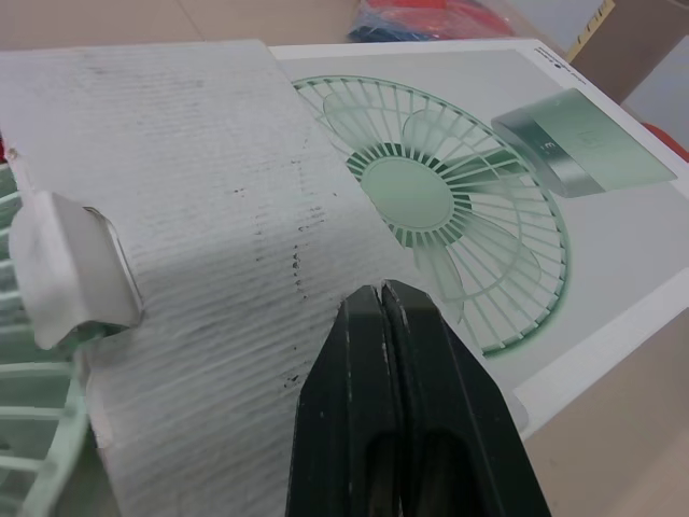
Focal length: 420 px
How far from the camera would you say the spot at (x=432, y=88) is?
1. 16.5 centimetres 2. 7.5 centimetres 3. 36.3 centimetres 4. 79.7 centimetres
1
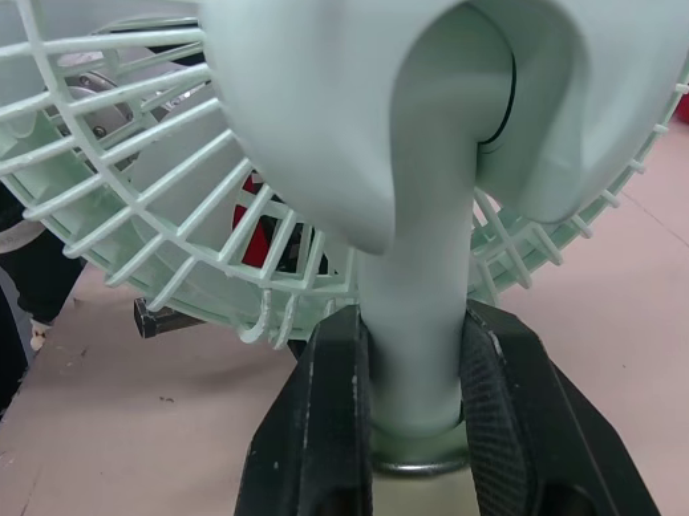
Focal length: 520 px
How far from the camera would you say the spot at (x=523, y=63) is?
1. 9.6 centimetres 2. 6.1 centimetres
2
